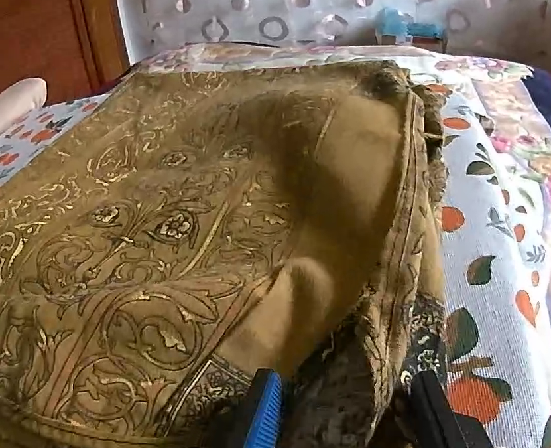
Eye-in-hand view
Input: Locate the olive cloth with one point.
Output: 164,251
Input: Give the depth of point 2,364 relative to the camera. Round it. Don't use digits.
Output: Thirteen centimetres.
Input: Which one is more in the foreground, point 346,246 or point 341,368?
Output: Point 341,368.
